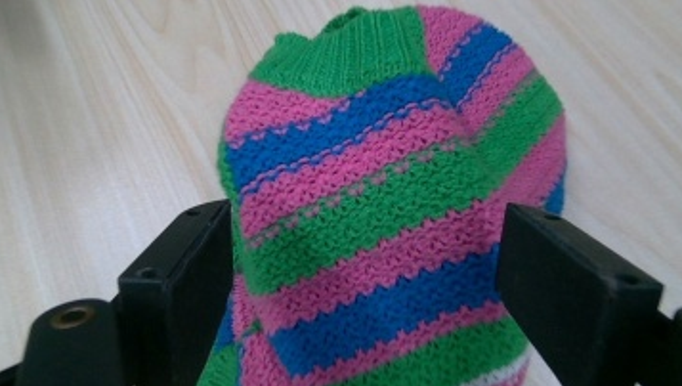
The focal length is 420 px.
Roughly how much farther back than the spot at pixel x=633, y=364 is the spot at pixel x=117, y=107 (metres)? About 0.132 m.
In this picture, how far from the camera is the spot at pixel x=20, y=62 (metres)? About 0.212 m.
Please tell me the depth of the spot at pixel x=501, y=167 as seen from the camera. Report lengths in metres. About 0.139 m.
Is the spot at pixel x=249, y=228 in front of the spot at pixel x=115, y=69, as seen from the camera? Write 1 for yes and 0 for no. 1
